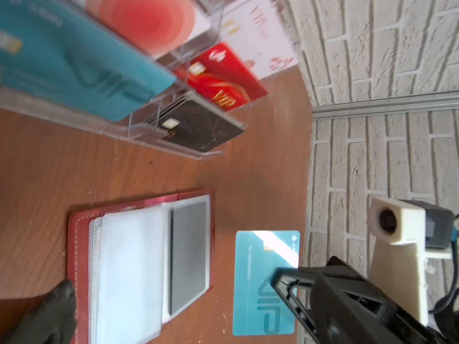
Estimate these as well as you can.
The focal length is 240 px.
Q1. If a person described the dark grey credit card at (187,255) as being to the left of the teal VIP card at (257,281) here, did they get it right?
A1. yes

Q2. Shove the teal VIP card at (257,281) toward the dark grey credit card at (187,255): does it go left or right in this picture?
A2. left

